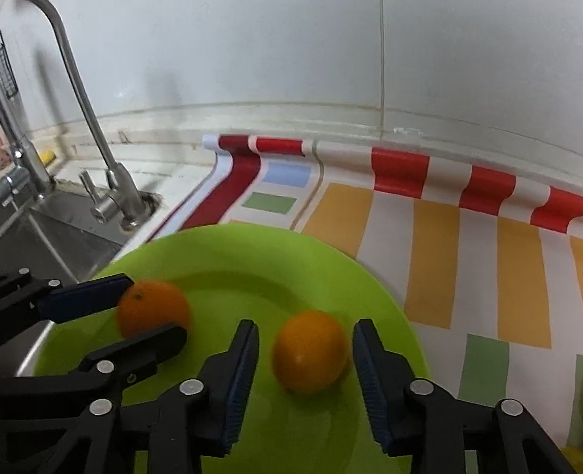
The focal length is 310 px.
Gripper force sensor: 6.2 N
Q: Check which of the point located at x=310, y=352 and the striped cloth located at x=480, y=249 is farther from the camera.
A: the striped cloth
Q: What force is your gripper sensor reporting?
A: 6.2 N
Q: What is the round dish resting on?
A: The dish is resting on a striped cloth.
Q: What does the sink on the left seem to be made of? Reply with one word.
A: Metal
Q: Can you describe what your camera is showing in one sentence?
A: Black gripper fingers are positioned over a green plate holding small orange fruits, on a striped cloth beside a metal sink and faucet.
